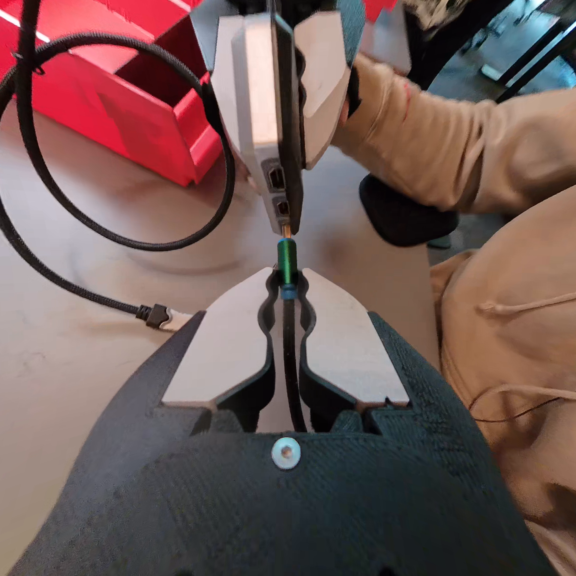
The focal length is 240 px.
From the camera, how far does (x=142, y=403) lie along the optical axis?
6.3 cm

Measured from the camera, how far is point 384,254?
13.46 inches

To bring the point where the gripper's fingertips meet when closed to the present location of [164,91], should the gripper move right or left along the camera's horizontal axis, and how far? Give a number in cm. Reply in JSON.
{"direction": "left", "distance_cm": 13.5}

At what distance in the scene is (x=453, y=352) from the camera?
30.5cm

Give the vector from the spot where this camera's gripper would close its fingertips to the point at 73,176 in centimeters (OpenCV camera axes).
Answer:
(-21.6, -10.3, 9.9)

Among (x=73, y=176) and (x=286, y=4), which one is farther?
(x=73, y=176)

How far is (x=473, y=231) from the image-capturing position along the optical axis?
1.646m

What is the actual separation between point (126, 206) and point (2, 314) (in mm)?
135

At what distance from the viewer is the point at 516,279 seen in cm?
27.3

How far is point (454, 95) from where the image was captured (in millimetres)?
2059

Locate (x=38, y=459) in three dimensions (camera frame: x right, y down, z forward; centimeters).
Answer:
(-18.3, 12.6, 17.7)

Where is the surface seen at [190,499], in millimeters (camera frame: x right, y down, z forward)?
(-18, 38, 43)

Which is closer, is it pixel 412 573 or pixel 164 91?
pixel 412 573

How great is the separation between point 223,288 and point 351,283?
159 mm

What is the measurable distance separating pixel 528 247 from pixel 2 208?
486mm

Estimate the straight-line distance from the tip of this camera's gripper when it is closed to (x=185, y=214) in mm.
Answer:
183

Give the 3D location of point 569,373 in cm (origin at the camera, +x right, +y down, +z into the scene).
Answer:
(27.1, 8.2, 23.3)

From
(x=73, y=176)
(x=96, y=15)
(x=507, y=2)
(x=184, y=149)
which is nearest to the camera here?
(x=184, y=149)

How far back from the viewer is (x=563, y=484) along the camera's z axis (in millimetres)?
211

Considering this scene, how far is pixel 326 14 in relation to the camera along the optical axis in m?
0.134

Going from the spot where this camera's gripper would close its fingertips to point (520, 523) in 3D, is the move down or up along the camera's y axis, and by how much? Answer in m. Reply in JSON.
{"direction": "down", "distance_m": 0.052}

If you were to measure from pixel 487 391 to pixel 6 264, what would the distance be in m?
0.497

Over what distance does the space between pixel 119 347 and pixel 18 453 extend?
0.090 meters

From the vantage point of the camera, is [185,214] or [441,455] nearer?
[441,455]

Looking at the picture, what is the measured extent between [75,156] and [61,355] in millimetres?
201

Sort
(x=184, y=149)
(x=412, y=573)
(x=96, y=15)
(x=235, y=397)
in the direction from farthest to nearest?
(x=96, y=15)
(x=184, y=149)
(x=235, y=397)
(x=412, y=573)

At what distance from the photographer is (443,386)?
0.068m
